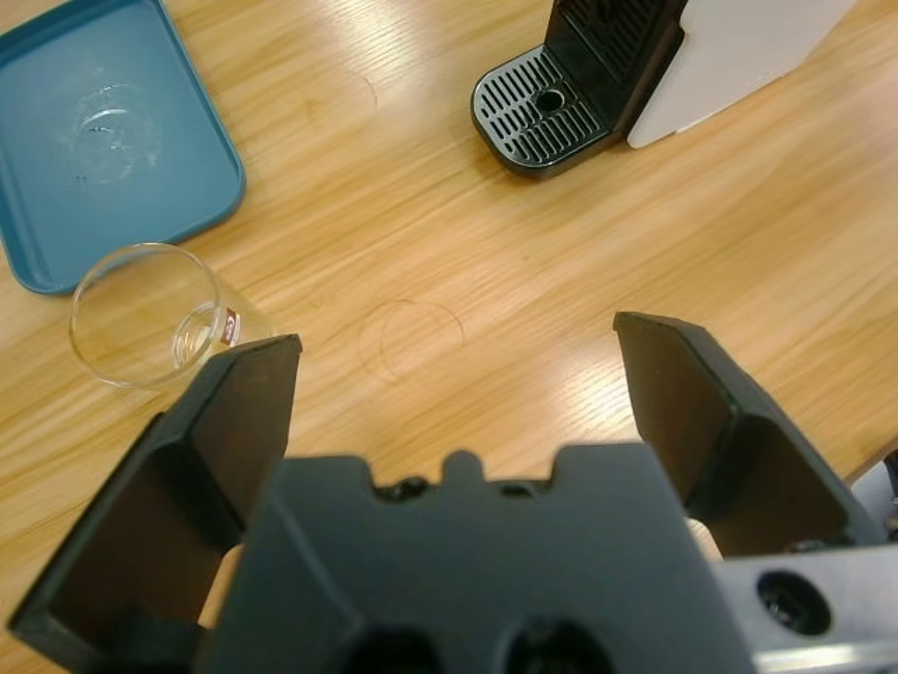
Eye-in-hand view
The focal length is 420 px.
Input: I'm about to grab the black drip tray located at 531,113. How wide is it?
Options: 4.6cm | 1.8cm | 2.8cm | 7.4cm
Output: 7.4cm
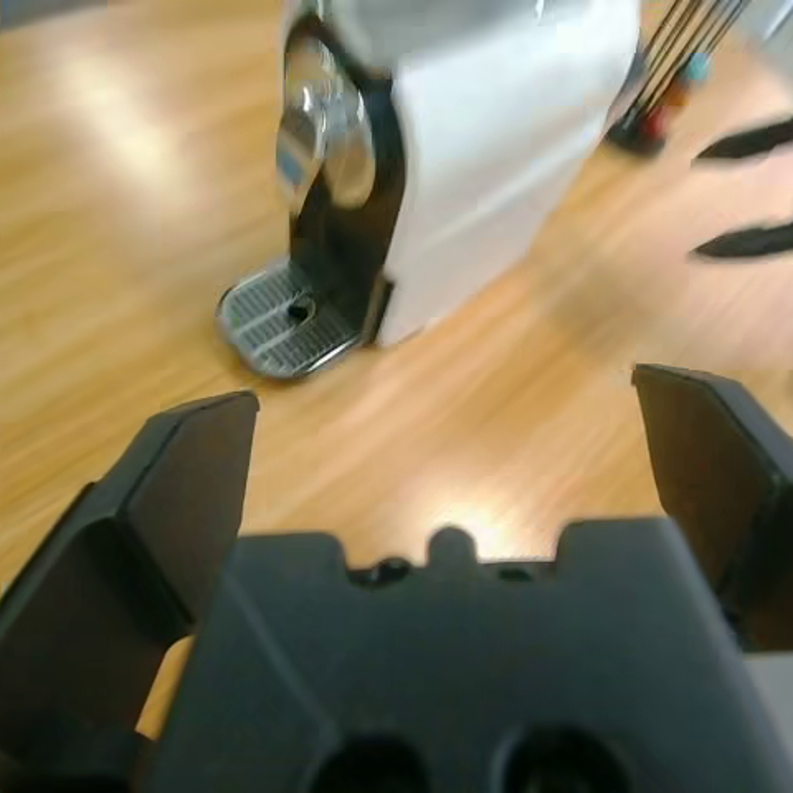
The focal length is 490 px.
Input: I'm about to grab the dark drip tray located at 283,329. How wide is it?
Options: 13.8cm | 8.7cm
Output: 8.7cm
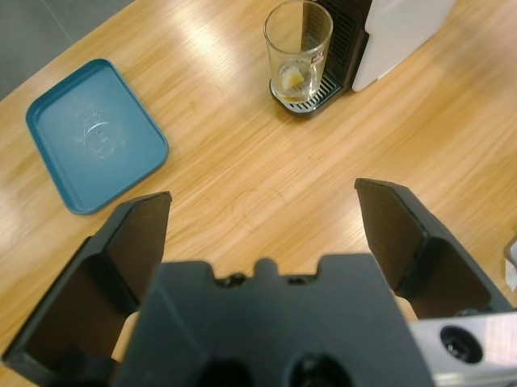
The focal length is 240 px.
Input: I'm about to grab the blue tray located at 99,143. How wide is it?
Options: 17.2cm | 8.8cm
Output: 17.2cm
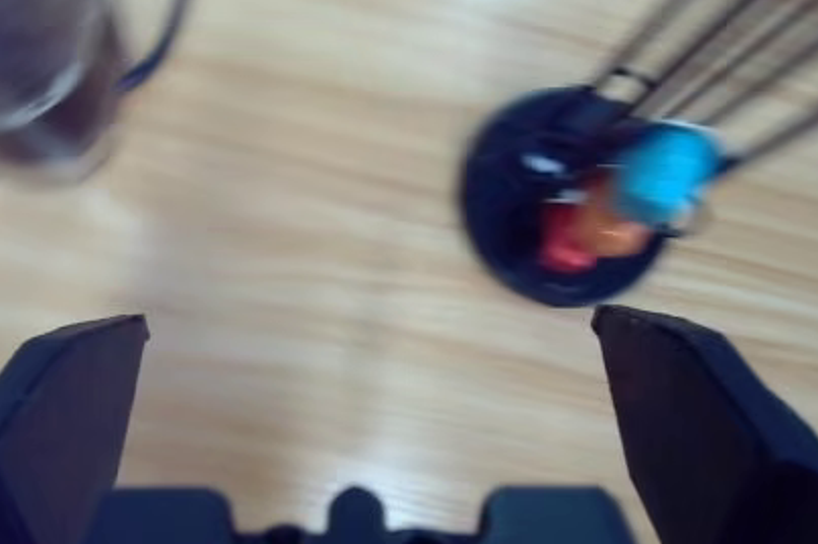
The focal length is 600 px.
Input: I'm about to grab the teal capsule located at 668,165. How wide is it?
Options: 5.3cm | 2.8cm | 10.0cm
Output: 2.8cm
